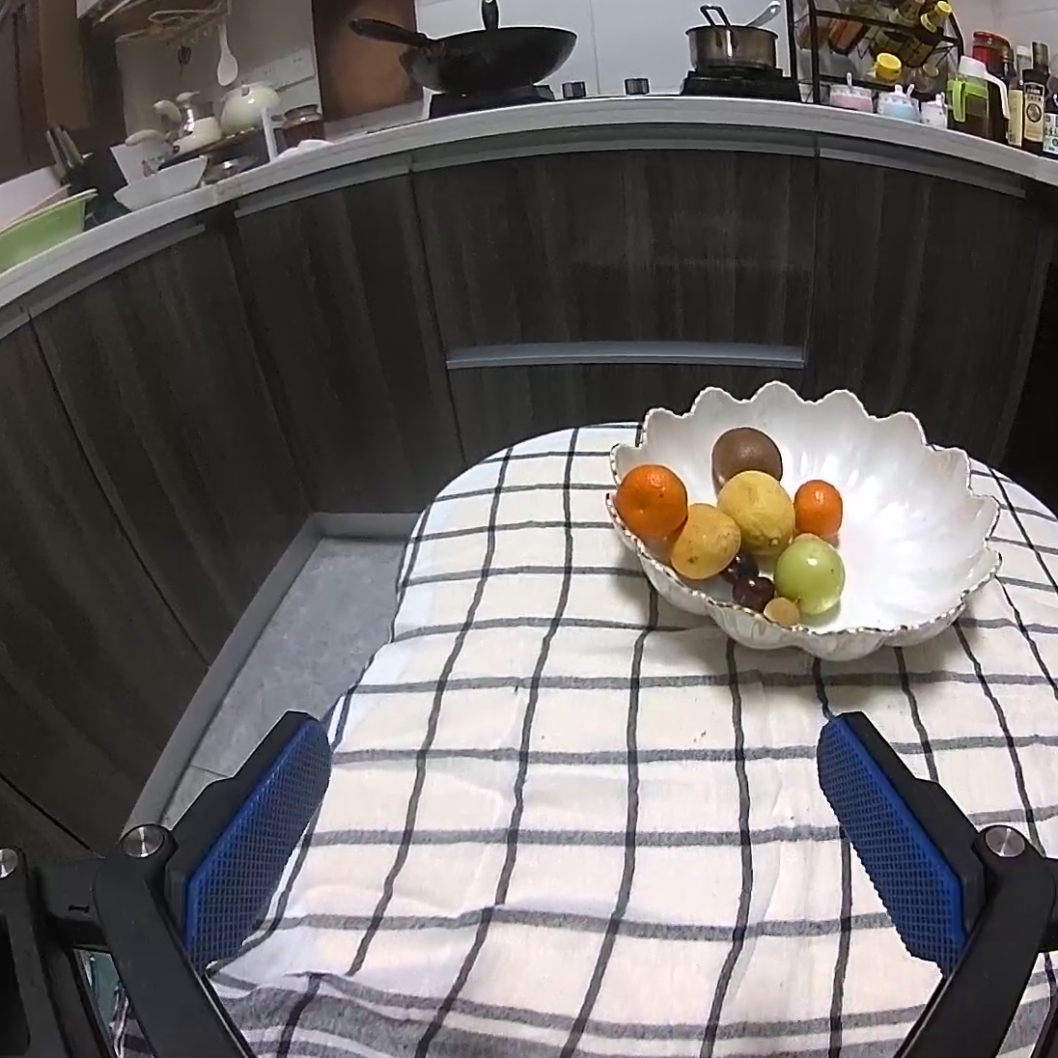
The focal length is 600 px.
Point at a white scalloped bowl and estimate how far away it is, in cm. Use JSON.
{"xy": [915, 547], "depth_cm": 40.2}
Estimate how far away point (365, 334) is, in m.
0.935
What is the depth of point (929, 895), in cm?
6.1
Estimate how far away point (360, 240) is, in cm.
82.3
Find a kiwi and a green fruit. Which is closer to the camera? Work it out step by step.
Kiwi: pixel (743, 447), depth ≈ 44.5 cm
Green fruit: pixel (808, 573), depth ≈ 35.0 cm
Comparison: 35.0 < 44.5
Closer: green fruit
